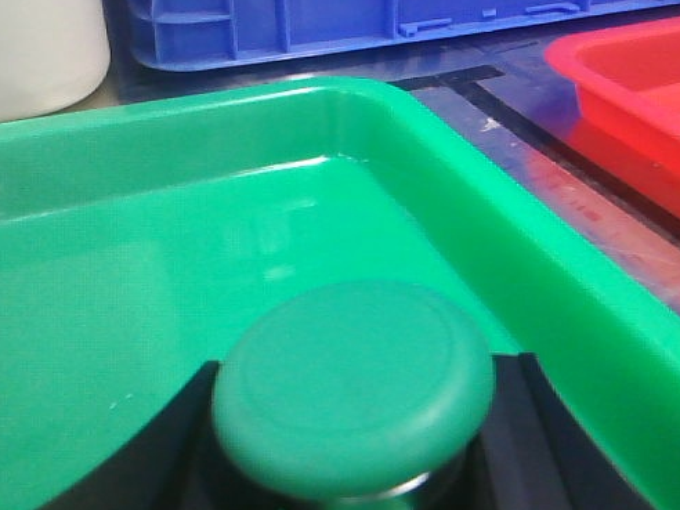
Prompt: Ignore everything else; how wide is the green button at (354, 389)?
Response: 36 mm.

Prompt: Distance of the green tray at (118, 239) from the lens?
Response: 255 mm.

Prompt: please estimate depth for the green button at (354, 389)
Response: 85 mm.

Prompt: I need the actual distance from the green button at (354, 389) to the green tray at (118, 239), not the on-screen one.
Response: 194 mm.

